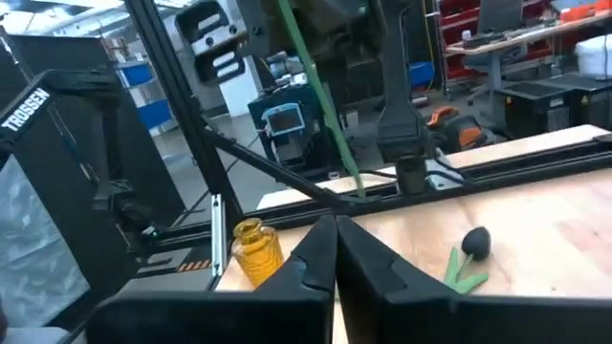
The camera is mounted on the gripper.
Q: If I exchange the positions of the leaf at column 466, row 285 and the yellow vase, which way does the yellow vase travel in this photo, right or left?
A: right
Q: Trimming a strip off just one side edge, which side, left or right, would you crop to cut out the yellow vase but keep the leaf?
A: left
